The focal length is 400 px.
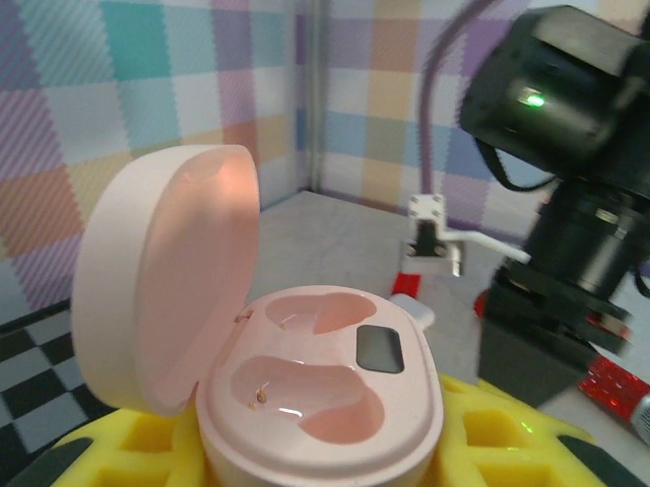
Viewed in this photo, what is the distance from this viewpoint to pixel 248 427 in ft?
0.178

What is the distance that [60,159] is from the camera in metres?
0.471

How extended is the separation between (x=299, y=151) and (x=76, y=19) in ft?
1.638

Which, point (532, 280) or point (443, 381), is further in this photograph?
point (532, 280)

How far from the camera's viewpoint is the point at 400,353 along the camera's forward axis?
7.2 cm

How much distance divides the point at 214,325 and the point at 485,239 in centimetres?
19.9

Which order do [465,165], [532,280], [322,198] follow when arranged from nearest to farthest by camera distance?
[532,280]
[465,165]
[322,198]

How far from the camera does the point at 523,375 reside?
8.68 inches

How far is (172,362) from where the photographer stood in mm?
62

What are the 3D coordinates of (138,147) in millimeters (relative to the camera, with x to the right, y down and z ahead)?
(-252, -136, 553)

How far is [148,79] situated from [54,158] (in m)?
0.166

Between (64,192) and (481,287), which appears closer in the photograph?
(64,192)

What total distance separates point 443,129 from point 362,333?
74.5cm

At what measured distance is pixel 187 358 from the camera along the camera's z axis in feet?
0.220

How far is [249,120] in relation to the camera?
0.728 meters

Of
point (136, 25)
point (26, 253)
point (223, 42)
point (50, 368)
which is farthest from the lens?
point (223, 42)

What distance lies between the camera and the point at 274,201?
85.2cm

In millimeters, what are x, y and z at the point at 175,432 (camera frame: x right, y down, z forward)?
(-22, 29, 61)

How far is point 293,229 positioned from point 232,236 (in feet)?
2.040

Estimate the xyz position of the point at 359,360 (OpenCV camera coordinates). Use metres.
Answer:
(0.007, 0.020, 0.069)

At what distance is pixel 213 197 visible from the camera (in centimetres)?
7.9

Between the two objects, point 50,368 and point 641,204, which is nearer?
point 641,204

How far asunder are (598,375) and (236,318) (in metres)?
0.413
